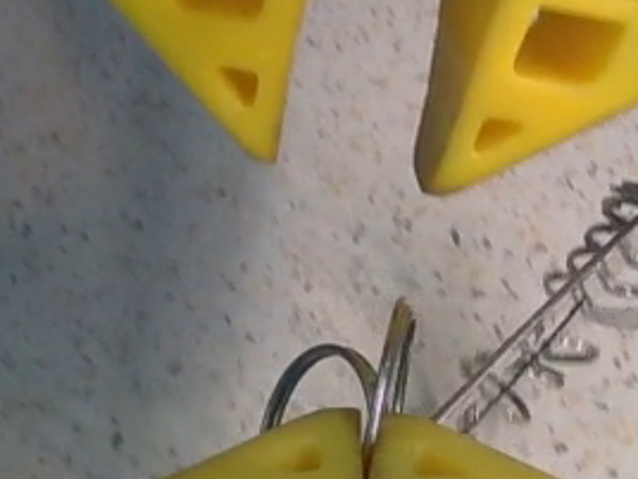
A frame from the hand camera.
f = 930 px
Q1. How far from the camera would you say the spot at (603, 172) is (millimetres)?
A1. 275 mm

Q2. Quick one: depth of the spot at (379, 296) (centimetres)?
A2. 27.0 cm

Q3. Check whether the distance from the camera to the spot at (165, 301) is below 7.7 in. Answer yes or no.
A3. No

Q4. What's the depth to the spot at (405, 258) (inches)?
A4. 10.8 in

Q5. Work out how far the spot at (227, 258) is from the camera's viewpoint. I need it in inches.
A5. 11.0 in

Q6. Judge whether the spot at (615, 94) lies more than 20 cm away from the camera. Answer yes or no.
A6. No

